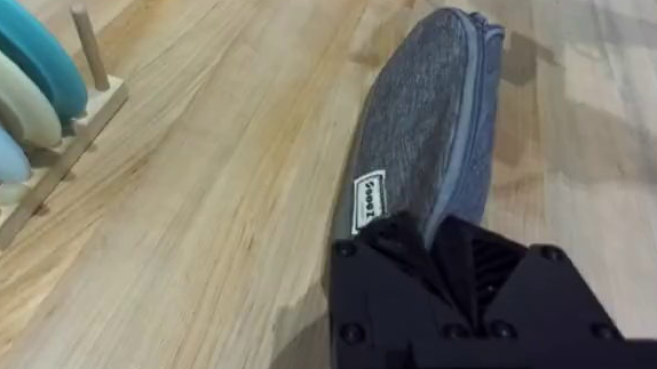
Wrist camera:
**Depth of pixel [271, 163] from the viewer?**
11.1 in.

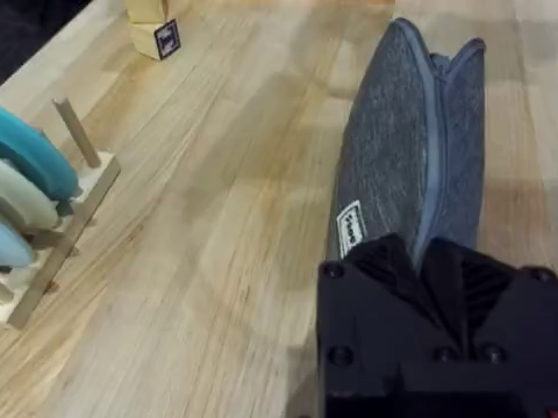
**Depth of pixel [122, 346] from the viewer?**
9.5 in.

